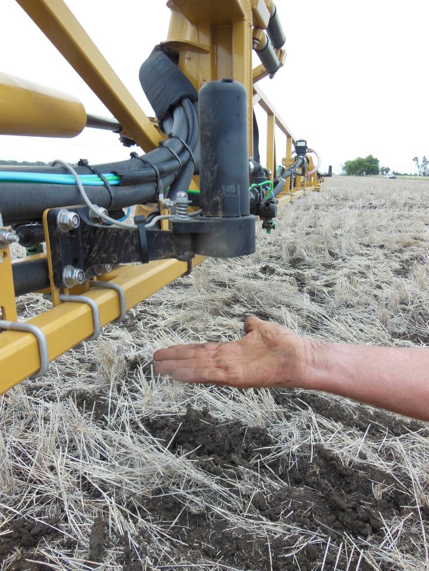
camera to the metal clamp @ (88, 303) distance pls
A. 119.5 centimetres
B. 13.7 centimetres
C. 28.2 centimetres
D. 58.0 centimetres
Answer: D.
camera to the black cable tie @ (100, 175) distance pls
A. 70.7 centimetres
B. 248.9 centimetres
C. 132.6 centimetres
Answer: A.
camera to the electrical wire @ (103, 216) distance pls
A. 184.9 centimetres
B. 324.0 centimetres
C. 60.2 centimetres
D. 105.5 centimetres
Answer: C.
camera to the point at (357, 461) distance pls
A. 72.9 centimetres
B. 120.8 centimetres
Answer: A.
